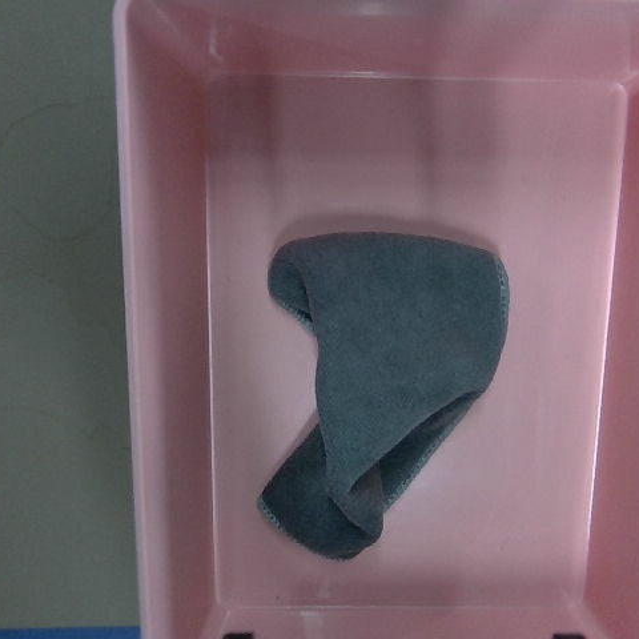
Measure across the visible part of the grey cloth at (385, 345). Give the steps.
Physical span ≈ 17.3 cm
Edges: (377, 537), (391, 234)
Span in the image = √((391 - 377)² + (537 - 234)²) = 303 px
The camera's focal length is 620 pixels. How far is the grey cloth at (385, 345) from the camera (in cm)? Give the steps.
Depth = focal length × physical span / span in the image = 620 × 17.3 / 303 = 35.4 cm
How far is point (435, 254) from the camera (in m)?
0.328
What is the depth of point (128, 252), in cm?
23.0
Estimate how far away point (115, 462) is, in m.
0.355
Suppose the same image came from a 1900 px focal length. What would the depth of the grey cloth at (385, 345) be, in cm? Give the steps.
Depth = focal length × physical span / span in the image = 1900 × 17.3 / 303 = 108.5 cm
